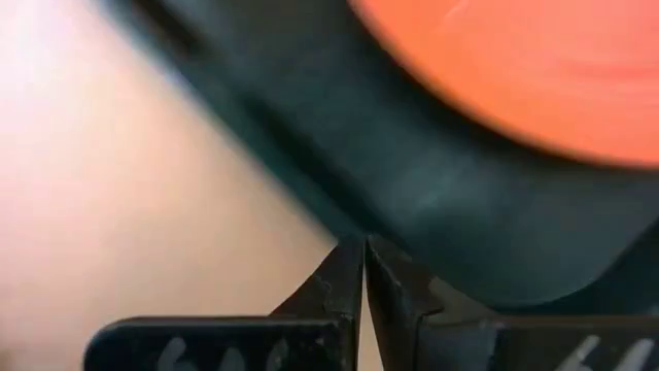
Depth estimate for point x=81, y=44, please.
I'd say 7.4 inches.
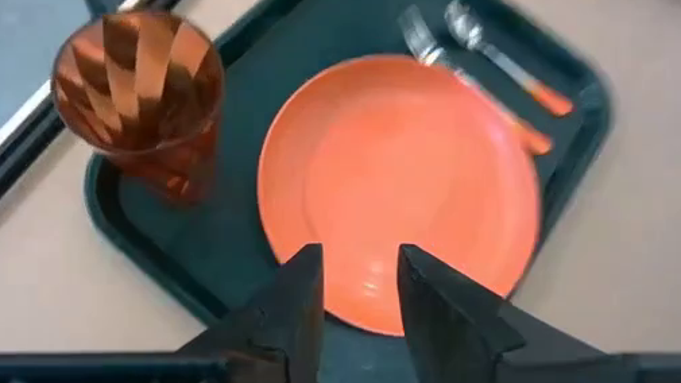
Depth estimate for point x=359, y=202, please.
I'd say 16.1 inches.
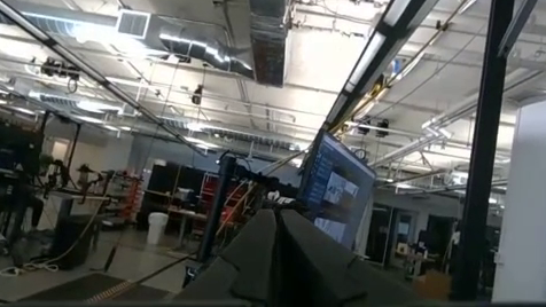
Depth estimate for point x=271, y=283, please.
I'd say 2.6 inches.
